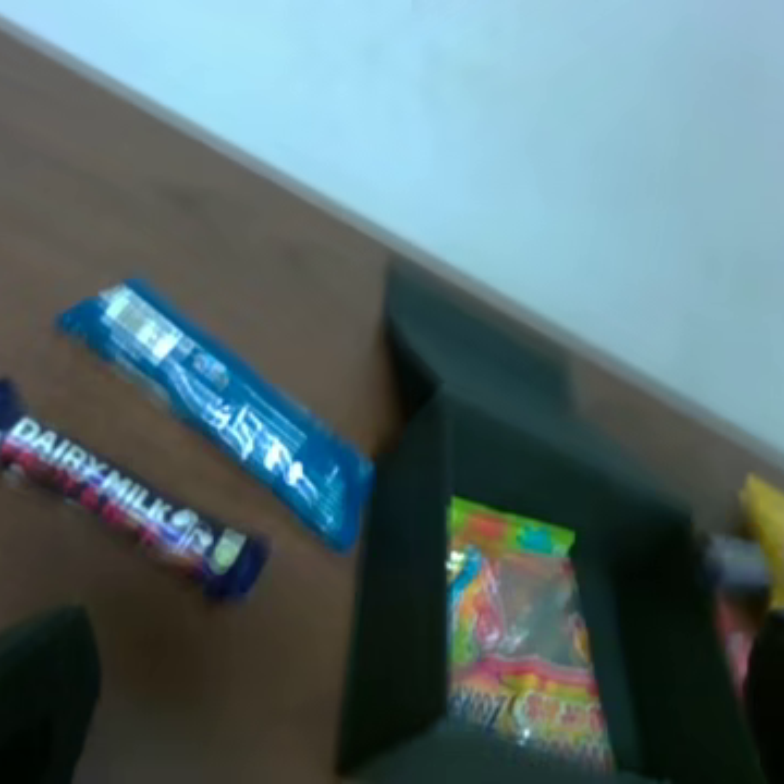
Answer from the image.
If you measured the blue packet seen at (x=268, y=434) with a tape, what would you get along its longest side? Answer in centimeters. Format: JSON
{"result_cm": 17.4}
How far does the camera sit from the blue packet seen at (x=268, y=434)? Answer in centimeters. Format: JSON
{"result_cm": 36.3}
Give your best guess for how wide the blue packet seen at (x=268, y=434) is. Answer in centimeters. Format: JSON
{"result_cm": 4.0}
